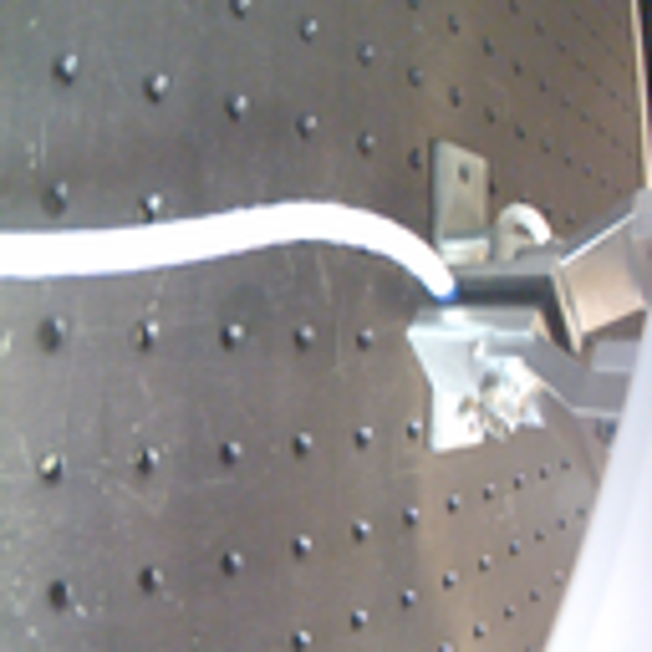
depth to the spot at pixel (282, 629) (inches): 6.3
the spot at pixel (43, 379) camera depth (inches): 4.6
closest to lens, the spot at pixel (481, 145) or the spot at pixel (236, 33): spot at pixel (236, 33)
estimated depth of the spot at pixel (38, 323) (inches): 4.6
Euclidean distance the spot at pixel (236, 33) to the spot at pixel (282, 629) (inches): 5.4
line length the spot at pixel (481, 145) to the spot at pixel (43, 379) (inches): 7.1
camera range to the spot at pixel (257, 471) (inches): 6.1
